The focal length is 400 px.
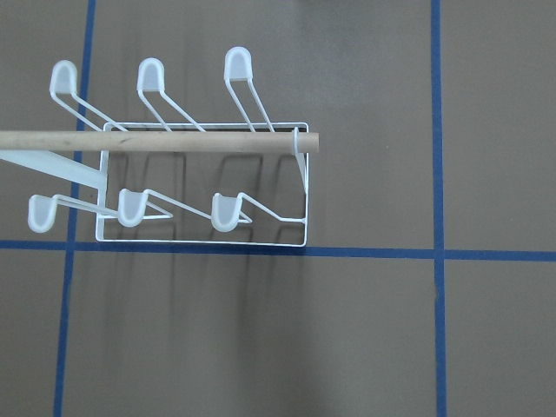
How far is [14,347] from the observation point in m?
0.443

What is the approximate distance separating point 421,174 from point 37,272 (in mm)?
435

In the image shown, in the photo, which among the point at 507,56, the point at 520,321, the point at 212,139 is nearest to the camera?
the point at 212,139

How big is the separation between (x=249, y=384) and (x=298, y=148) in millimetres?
274

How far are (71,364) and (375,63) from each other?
465mm

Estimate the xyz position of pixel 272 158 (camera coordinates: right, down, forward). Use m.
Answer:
(-0.007, -0.053, 0.438)

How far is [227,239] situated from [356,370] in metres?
0.189

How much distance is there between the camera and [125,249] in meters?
0.442

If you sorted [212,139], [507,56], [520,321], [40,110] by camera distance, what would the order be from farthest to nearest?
[40,110]
[507,56]
[520,321]
[212,139]

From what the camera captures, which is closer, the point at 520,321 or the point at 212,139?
the point at 212,139

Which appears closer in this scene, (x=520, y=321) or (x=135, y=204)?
(x=135, y=204)

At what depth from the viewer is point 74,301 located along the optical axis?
1.452 ft

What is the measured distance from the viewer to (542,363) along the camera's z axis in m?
0.391

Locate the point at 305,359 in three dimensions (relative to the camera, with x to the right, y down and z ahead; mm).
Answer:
(27, 156, 412)

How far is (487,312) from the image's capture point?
400 mm

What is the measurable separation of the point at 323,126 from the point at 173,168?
0.172 m

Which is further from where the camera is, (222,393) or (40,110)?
(40,110)

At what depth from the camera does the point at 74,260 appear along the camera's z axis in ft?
1.468

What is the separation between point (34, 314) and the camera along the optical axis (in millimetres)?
445

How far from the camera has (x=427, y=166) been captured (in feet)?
1.386

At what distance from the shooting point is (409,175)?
42.3 cm

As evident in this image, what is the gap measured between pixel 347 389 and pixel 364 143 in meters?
0.255

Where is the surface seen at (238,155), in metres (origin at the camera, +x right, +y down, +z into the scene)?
(-0.045, -0.056, 0.442)
